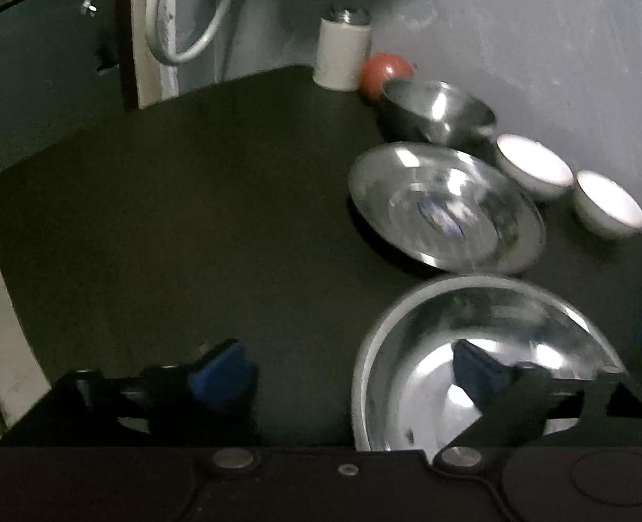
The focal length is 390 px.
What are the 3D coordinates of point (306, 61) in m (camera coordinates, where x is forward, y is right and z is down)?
(0.558, -0.026, -0.315)

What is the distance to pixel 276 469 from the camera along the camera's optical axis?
2.21 inches

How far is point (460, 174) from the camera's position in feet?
1.065

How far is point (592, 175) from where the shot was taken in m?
0.335

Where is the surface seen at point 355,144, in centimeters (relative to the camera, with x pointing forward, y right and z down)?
(37.5, 3.3, -11.6)

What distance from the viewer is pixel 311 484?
5.3 cm

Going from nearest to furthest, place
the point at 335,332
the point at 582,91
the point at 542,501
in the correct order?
the point at 542,501
the point at 335,332
the point at 582,91

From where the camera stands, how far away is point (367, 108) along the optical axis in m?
0.445

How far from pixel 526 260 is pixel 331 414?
17.2 cm

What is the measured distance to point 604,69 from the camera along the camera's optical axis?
0.964ft

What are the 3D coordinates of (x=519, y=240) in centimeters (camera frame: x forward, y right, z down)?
(27.3, 15.3, -1.5)

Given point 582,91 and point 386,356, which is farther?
point 582,91

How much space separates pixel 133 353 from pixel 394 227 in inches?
7.69

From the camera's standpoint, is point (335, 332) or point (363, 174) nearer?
point (335, 332)

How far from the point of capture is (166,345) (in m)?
0.197

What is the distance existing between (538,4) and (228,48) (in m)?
0.559

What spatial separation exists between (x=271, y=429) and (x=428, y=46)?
0.456 metres

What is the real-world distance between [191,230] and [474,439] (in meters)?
0.237

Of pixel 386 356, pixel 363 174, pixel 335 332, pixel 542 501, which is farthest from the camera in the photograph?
pixel 363 174

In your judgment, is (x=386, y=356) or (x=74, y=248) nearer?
(x=386, y=356)

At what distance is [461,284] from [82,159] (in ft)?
1.118

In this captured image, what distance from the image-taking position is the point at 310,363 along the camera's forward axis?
0.660ft

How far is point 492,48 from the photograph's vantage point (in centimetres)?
36.9
